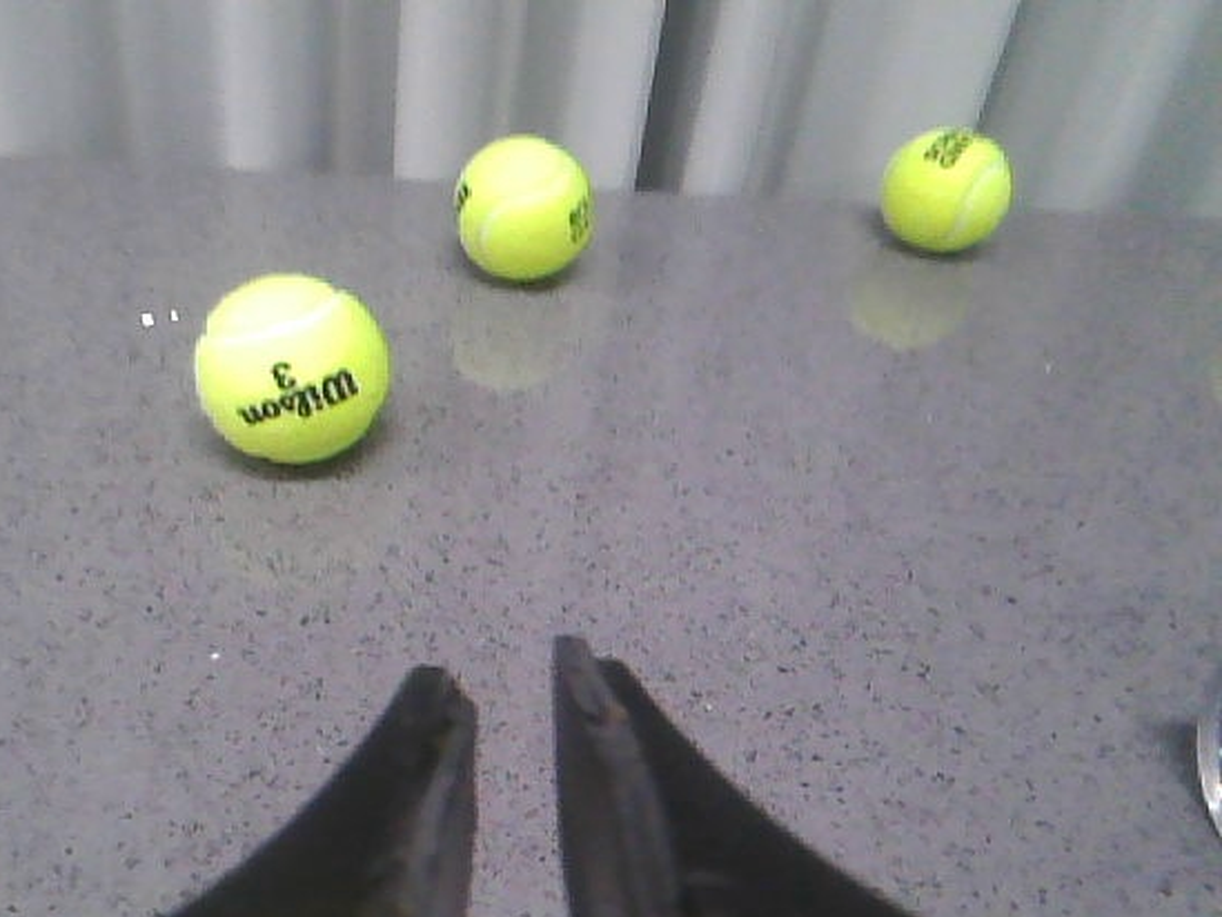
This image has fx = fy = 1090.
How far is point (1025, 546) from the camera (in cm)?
40.9
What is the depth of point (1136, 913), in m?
0.287
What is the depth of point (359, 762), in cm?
9.3
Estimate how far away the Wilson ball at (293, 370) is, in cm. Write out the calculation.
Real size ≈ 6.7 cm
Edges: (203, 333), (380, 407)
Size in pixels = √((380 - 203)² + (407 - 333)²) = 192 px
Distance = focal length · real size / size in pixels = 1090 · 6.7 / 192 = 38.0 cm
